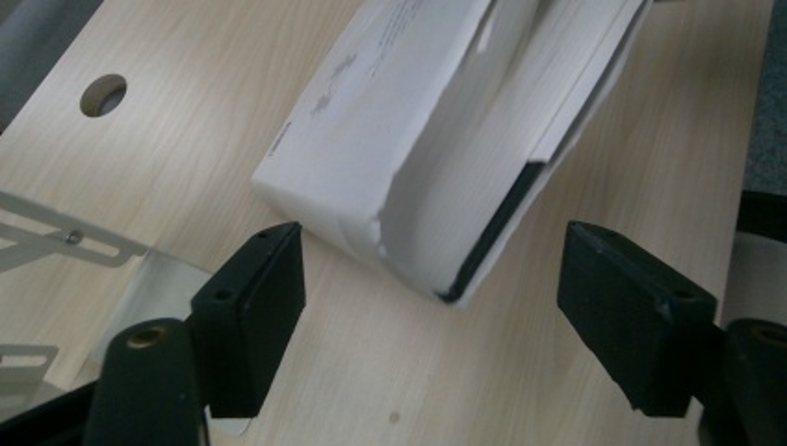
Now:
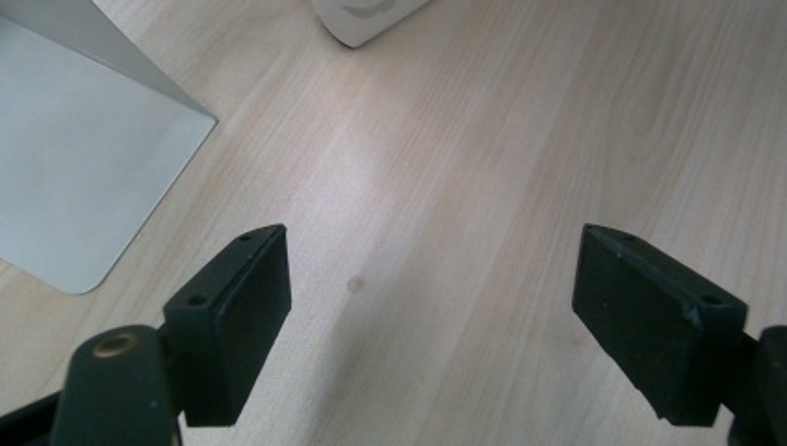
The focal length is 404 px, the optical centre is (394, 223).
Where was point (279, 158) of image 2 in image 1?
[337, 336]
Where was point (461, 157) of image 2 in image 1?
[453, 321]
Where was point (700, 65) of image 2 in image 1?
[627, 221]
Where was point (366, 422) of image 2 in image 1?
out of view
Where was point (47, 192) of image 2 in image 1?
hidden
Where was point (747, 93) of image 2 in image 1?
[665, 240]
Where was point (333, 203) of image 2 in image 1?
[373, 364]
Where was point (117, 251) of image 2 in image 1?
hidden
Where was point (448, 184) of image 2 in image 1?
[446, 343]
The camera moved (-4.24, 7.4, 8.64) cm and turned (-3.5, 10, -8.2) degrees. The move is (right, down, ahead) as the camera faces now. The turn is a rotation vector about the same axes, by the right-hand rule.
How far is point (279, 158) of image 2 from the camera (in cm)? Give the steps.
Match in image 1: (337, 336)
Lens distortion: small
Corrected for the turn = (337, 336) rotated by (3.5, -10, 8.2) degrees = (250, 300)
Disparity in y = 300 - 158 = 142 px
Pixels from centre = 300 - 223 = 77 px
Depth = (focal length * move down - pixels from centre * move ahead) / disparity = (404 * 7.4 - 77 * 8.64) / 142 = (2989.6 - 665.28) / 142 = 2324.32 / 142 = 16.4 cm
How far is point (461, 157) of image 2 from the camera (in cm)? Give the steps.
Match in image 1: (453, 321)
Lens distortion: small
Corrected for the turn = (453, 321) rotated by (3.5, -10, 8.2) degrees = (369, 297)
Disparity in y = 297 - 157 = 140 px
Pixels from centre = 297 - 223 = 74 px
Depth = (focal length * move down - pixels from centre * move ahead) / disparity = (404 * 7.4 - 74 * 8.64) / 140 = (2989.6 - 639.36) / 140 = 2350.24 / 140 = 16.8 cm
